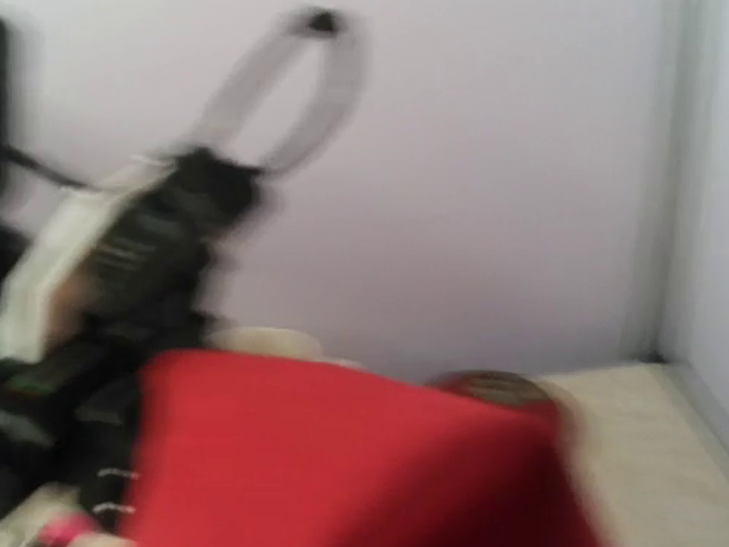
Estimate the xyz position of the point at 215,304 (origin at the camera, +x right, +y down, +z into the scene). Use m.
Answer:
(-0.153, 0.032, 0.765)

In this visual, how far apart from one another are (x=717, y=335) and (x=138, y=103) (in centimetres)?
59.2

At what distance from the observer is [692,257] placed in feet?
2.432

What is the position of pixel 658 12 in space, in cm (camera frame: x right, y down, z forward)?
(29.0, -25.5, 69.8)

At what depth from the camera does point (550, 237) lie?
0.792m

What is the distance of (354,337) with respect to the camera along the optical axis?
0.809m

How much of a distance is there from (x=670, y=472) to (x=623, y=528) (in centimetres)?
8.8

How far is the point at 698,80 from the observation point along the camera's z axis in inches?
27.17

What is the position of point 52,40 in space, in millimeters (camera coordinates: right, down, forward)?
(-277, -209, 627)

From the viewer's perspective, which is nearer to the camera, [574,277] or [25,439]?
[25,439]

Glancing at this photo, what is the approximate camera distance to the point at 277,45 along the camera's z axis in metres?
0.660

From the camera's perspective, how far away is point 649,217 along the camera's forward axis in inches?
30.94

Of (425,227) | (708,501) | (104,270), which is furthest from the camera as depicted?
(425,227)

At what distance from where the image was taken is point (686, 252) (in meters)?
0.751

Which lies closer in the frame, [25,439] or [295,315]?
[25,439]

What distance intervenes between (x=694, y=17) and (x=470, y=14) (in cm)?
21.7

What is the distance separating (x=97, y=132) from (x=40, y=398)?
1.689 ft

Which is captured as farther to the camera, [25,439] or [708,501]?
[708,501]

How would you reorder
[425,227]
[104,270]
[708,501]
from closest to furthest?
1. [104,270]
2. [708,501]
3. [425,227]

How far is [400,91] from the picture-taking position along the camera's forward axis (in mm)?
697

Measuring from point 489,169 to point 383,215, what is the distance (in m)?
0.116

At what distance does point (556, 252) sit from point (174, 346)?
24.70 inches

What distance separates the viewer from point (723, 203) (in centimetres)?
67.0
